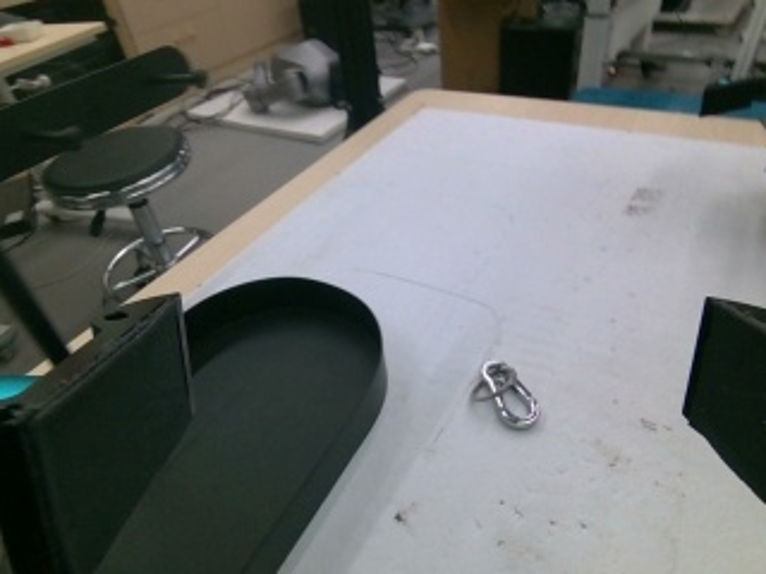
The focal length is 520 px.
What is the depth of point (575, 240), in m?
0.42
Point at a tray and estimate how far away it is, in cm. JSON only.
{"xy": [274, 395], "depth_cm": 32.8}
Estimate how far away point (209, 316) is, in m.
0.36
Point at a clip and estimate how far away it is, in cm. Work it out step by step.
Position in the image: (508, 395)
Edges: (482, 374), (537, 420)
Size in the image = √((537 - 482)² + (420 - 374)²) = 72 px
Real size ≈ 4.0 cm
Distance = focal length · real size / size in the image = 520 · 4.0 / 72 = 28.9 cm
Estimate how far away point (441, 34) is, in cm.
228.9
